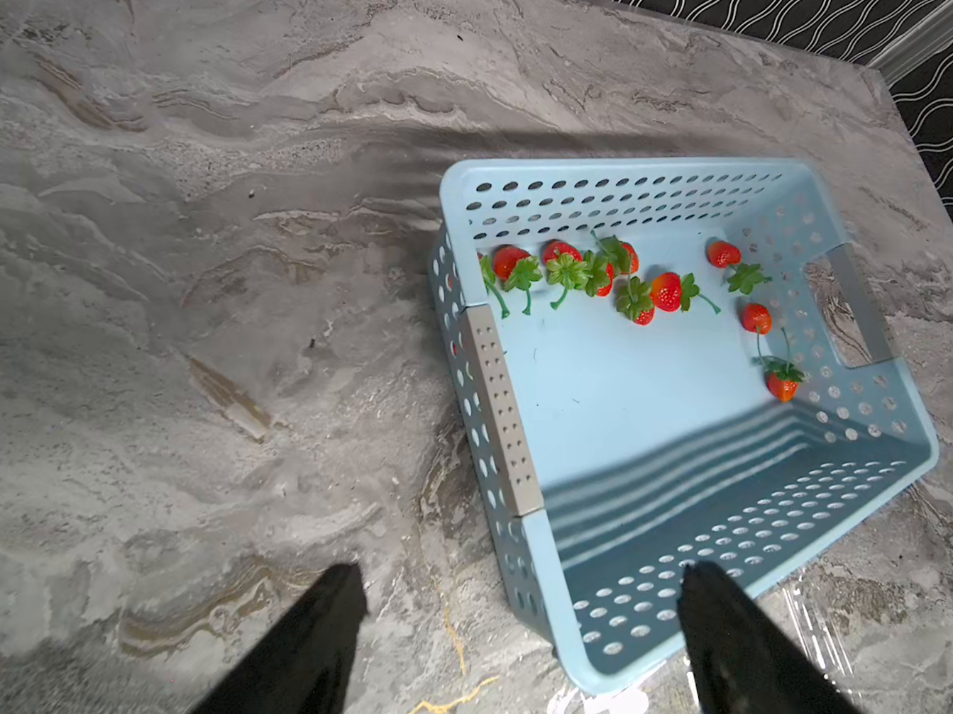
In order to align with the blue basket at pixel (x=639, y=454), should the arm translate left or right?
right
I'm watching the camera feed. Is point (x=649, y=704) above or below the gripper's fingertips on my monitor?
below
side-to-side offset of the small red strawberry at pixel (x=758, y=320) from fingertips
18.6 cm right
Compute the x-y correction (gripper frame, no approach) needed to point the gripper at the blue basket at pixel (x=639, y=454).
7.3 cm right and 12.3 cm down
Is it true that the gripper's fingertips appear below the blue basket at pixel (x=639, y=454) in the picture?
yes
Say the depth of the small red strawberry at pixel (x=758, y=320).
38.6 cm
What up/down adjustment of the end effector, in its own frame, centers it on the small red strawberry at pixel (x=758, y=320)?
8.3 cm down
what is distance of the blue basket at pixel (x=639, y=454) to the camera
31.1 cm
